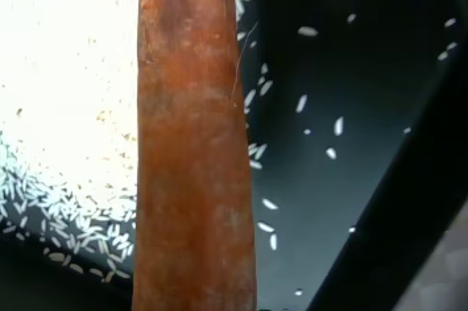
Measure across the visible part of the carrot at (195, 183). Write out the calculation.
True size ≈ 2.3 cm
Edge pixels: (139, 183), (249, 183)
Apparent size = 249 - 139 = 110 px
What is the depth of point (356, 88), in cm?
16.0
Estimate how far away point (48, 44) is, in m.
0.173
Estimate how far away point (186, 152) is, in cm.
8.7
